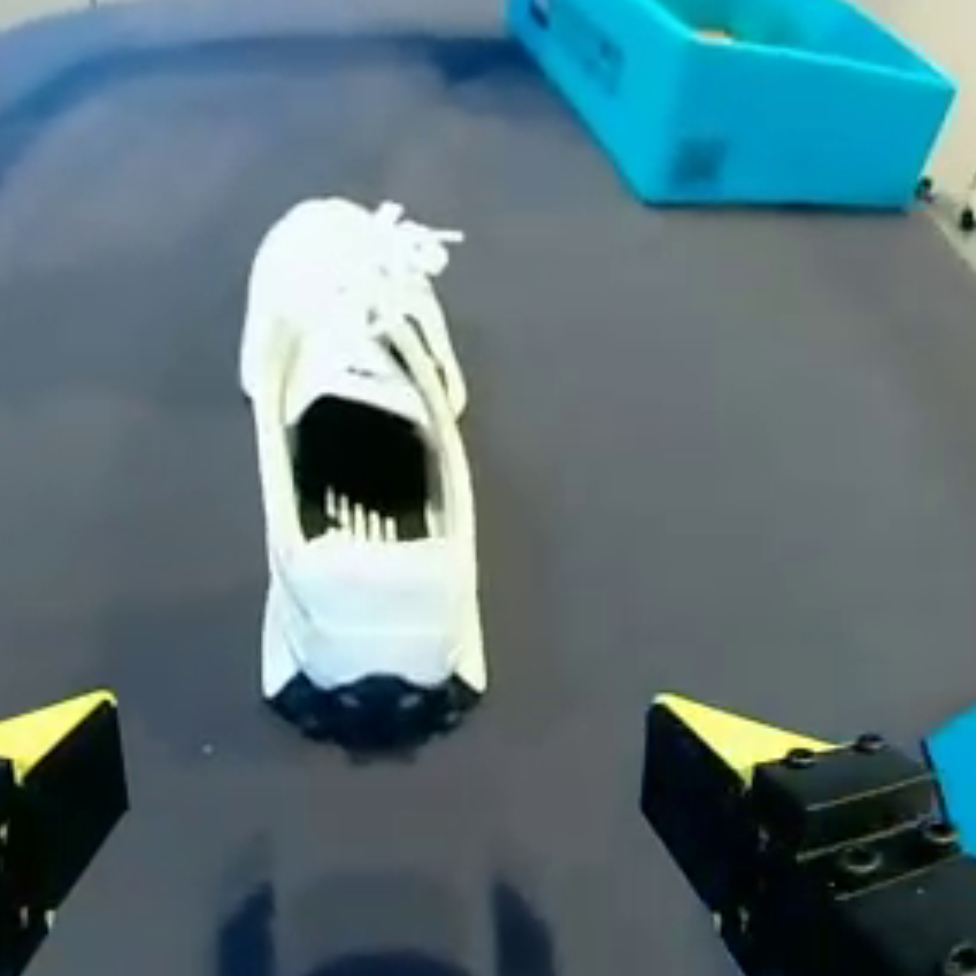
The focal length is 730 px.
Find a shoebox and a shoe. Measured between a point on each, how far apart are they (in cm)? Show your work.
Shoebox: at (719, 70), depth ≈ 40.7 cm
Shoe: at (350, 370), depth ≈ 26.5 cm
Gap across the image ≈ 32.7 cm
Depth gap = 40.7 - 26.5 = 14.2 cm
Straight-line distance = √(gap across the image² + depth gap²) = √(32.7² + 14.2²) = 35.7 cm
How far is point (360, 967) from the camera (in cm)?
22.8
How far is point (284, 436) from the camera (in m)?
0.27
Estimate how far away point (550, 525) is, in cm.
34.5
